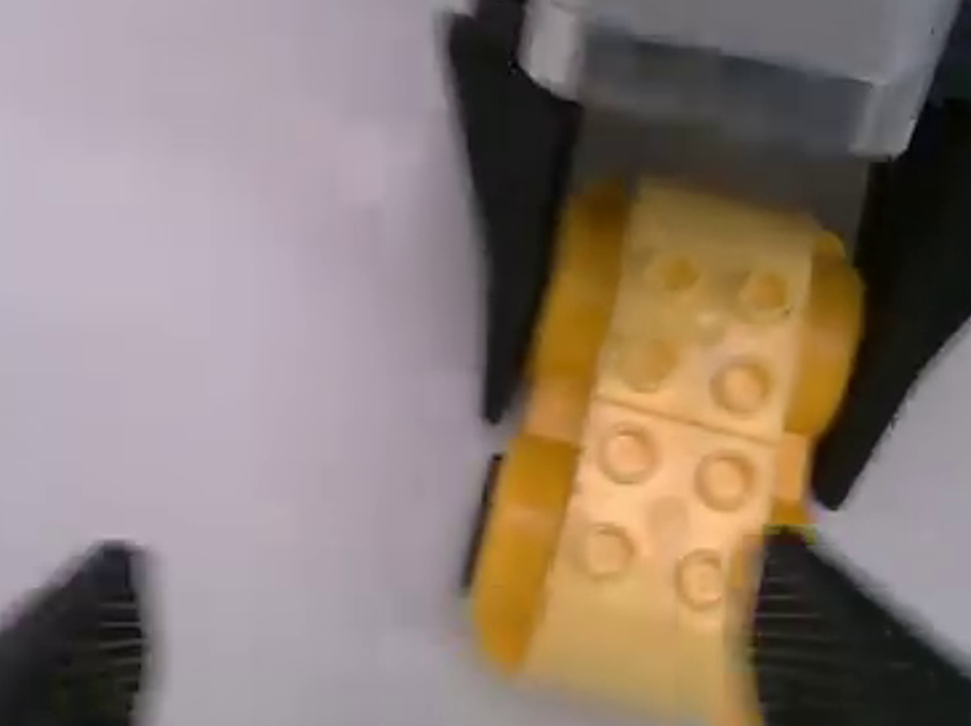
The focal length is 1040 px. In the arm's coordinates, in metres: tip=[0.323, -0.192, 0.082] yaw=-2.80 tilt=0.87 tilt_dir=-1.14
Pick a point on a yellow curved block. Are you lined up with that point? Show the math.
Yellow curved block: pixel (698, 336)
Where the gripper would land if lowered straight down: (508, 626)
Gap right in the image ≈ 0.035 m
Gap up in the image ≈ 0.045 m
Image right, in the arm's axes = (cos(yaw), sin(yaw)) = (cos(-2.80), sin(-2.80)) = (-0.942, -0.335)
Image up, in the arm's axes = (-sin(yaw), cos(yaw)) = (0.335, -0.942)
Move = gap right × image right + gap up × image up = 0.035 × (-0.942, -0.335) + 0.045 × (0.335, -0.942) = (-0.018, -0.054) m
Target = tip + move = (0.323, -0.192) + (-0.018, -0.054) = (0.305, -0.246) m
Length of the move = √((-0.018)² + (-0.054)²) = 0.057 m
Lined up (within 0.02 m)? 0.057 ≥ 0.02, so no
